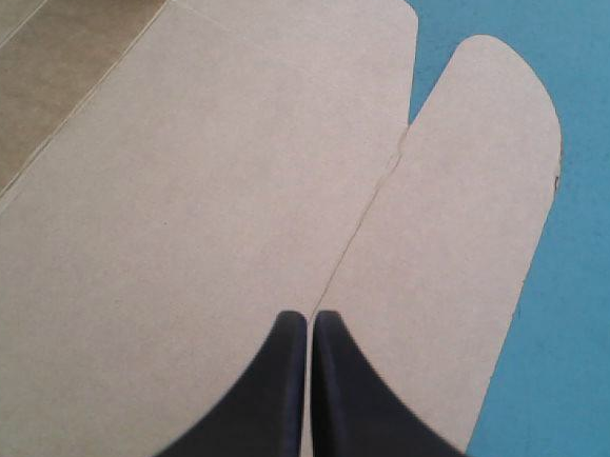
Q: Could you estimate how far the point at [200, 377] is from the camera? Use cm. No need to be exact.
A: 28 cm.
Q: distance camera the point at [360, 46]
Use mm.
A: 368 mm.
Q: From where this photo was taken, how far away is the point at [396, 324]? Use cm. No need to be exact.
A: 29 cm.
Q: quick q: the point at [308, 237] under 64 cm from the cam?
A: Yes.
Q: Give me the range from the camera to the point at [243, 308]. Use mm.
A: 291 mm.
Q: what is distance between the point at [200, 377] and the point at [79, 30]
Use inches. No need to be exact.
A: 10 in.
